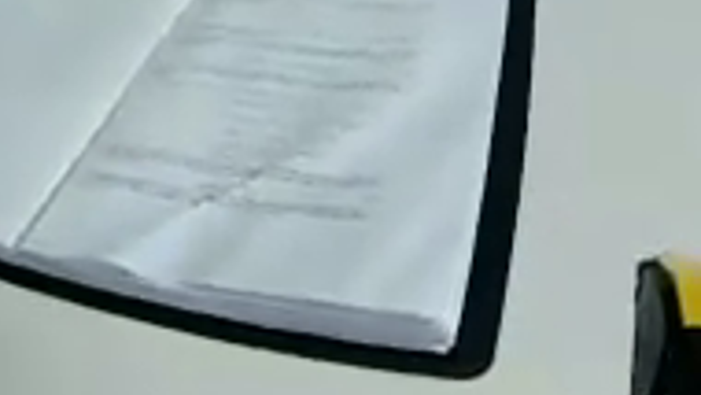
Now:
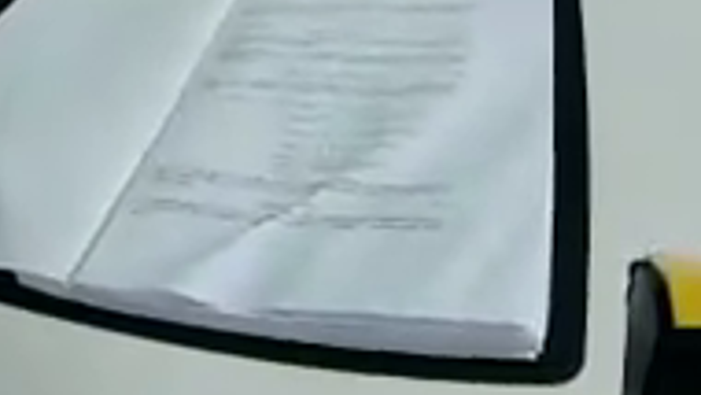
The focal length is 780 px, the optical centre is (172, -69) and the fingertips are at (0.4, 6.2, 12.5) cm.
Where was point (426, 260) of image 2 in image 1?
[350, 249]
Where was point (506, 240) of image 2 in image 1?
[429, 234]
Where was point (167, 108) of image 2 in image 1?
[122, 89]
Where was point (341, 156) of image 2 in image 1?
[282, 145]
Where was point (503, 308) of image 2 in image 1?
[418, 300]
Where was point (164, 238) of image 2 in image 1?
[106, 211]
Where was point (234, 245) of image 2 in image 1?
[171, 223]
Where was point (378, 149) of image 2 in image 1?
[318, 140]
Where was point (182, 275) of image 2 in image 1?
[121, 247]
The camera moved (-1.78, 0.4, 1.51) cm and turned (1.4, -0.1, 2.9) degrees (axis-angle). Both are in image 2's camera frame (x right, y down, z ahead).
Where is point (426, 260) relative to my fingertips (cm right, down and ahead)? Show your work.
Match in image 1: (350, 249)
Lens distortion: too large to triangulate
Estimated depth ~ 25.3 cm
Right of the camera ~ 9.2 cm
Down from the camera ~ 11.9 cm
From the fingertips = (right, down, depth) - fingertips = (9.2, 11.9, 25.3) - (0.4, 6.2, 12.5) = (8.8, 5.7, 12.8) cm
If I closed now, would that point be between the fingertips? no
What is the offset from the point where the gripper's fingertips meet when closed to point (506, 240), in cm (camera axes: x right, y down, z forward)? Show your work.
Match in image 1: (429, 234)
Lens distortion: too large to triangulate
Estimated depth ~ 24.9 cm
Right of the camera ~ 12.1 cm
Down from the camera ~ 11.2 cm
From the fingertips = (right, down, depth) - fingertips = (12.1, 11.2, 24.9) - (0.4, 6.2, 12.5) = (11.7, 5.0, 12.4) cm
If I closed now, would that point be between the fingertips? no
